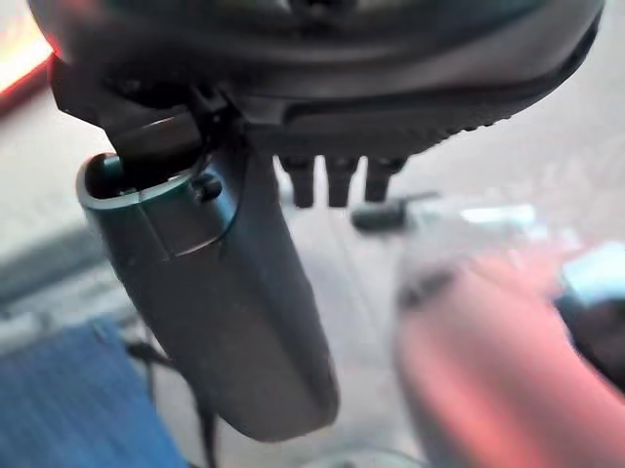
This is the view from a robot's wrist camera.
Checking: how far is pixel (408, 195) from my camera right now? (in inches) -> 24.8 inches
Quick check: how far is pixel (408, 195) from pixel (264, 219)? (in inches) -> 23.8 inches
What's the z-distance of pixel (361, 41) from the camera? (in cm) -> 4.5 centimeters
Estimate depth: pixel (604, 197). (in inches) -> 22.3 inches
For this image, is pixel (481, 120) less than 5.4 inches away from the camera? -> Yep
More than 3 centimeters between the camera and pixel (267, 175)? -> Yep
